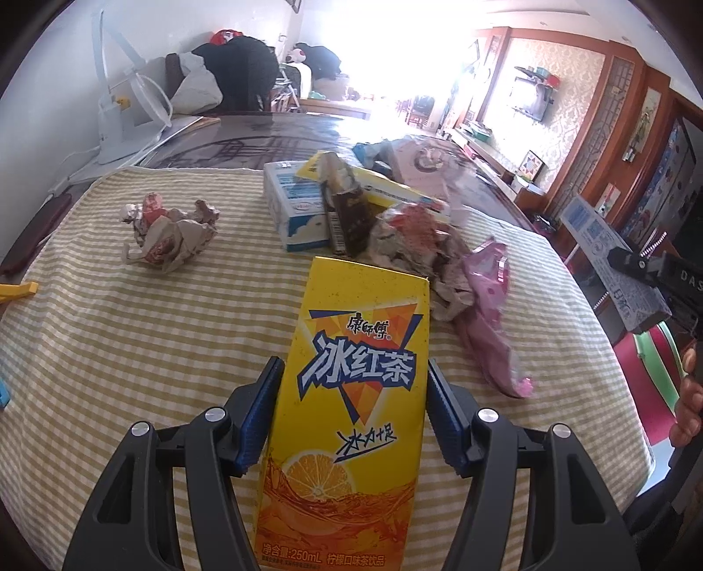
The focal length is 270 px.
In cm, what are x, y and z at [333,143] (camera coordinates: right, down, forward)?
(-3.3, -27.5, 43.2)

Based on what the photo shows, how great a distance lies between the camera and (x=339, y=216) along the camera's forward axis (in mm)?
193

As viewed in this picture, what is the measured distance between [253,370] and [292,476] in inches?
3.37

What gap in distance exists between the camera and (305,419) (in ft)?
0.277

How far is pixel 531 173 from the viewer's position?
7.198 ft

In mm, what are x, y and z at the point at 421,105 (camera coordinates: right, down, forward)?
(1243, -3406, 3831)

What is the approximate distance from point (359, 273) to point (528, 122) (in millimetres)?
3483

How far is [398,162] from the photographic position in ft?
1.055

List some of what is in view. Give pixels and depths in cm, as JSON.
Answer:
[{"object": "striped tablecloth", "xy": [132, 343], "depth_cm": 13.6}, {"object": "crumpled paper ball", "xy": [169, 233], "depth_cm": 16.1}, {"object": "yellow iced tea carton", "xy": [352, 422], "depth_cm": 8.6}, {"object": "pink wrapper", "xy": [492, 321], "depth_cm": 16.4}, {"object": "brown drink carton", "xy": [347, 215], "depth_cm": 19.7}]

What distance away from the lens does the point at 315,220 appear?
20.4cm

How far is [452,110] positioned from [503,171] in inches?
91.72

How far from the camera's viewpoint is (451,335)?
19.4 centimetres

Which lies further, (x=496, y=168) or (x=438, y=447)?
(x=496, y=168)

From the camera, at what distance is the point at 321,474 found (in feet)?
0.248

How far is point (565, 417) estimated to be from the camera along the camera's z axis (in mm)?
160

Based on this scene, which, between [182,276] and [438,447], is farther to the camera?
[182,276]

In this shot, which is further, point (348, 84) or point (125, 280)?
point (348, 84)

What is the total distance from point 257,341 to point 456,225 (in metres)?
0.263
